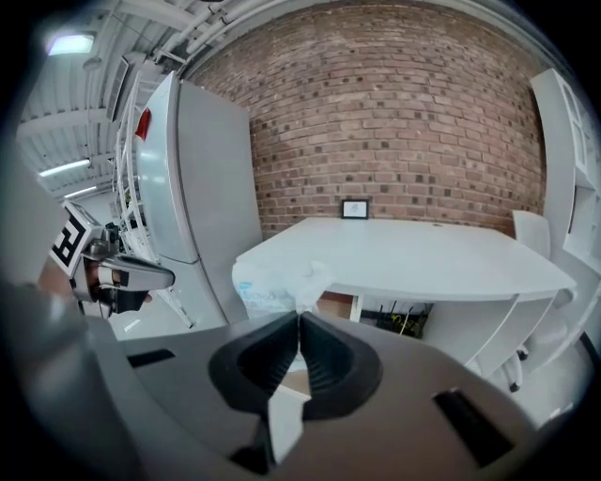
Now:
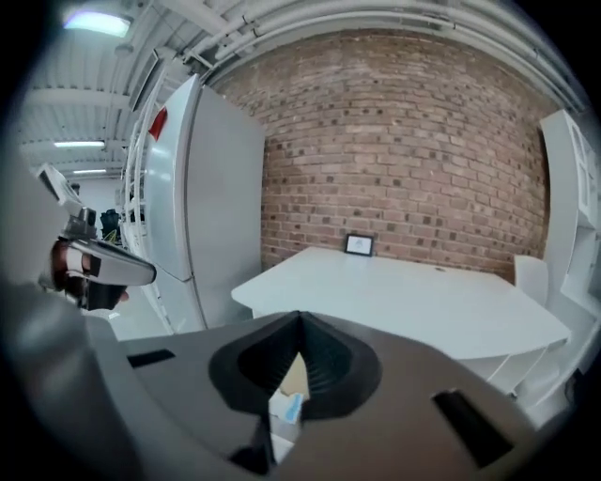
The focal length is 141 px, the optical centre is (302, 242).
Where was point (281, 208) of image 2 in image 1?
[274, 184]
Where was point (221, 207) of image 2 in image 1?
[216, 190]
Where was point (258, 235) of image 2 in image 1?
[256, 214]
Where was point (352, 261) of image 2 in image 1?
[349, 226]
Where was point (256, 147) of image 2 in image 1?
[242, 131]
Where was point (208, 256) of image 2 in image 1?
[212, 238]
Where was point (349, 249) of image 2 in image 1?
[346, 214]
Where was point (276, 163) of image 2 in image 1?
[263, 142]
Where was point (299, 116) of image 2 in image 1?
[279, 93]
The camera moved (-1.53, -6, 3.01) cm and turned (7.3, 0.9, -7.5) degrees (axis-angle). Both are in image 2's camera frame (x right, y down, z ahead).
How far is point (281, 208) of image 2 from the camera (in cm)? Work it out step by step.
Match in image 1: (274, 184)
Lens distortion: small
Without the rotation = (274, 184) rotated by (-7.3, -0.9, 7.5) degrees = (279, 201)
Parallax in y = 201 - 208 = -7 px, too small to triangulate
Estimated depth: about 91.4 cm
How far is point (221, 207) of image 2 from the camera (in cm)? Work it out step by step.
Match in image 1: (216, 190)
Lens distortion: too large to triangulate
Estimated depth: about 60.4 cm
